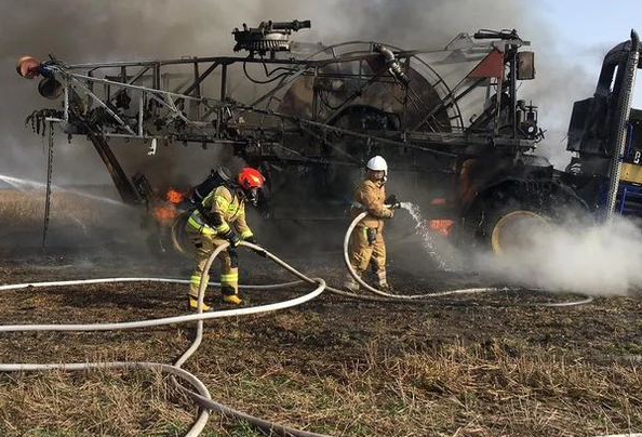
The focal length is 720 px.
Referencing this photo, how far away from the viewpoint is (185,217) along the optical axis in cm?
1145

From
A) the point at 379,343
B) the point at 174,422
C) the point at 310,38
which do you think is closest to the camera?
the point at 174,422

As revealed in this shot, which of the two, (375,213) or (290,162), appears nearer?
(375,213)

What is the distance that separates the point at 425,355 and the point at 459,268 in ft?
19.9

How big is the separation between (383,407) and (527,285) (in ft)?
19.3

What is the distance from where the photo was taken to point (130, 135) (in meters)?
10.8

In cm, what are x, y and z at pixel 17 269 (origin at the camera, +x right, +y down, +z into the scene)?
(-445, 75, 1047)

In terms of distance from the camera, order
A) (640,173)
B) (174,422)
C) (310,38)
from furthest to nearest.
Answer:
(310,38) → (640,173) → (174,422)

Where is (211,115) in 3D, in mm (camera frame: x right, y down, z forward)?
(-1830, -1723, 11922)

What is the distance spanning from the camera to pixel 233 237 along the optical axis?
7421mm

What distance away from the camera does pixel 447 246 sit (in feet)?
39.2

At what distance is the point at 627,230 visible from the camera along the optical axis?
1089 cm

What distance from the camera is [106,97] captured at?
11.3 m

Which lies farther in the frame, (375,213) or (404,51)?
(404,51)

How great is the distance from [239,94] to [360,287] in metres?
5.25

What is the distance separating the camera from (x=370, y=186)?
29.8 ft

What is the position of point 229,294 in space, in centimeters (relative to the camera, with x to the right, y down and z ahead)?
(-98, 81, 776)

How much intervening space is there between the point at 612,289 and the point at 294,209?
4.95 meters

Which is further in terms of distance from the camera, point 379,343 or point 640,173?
point 640,173

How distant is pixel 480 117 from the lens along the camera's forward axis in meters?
12.2

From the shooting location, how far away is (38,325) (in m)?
6.43

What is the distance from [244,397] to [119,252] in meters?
8.95

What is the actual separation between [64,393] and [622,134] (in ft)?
29.1
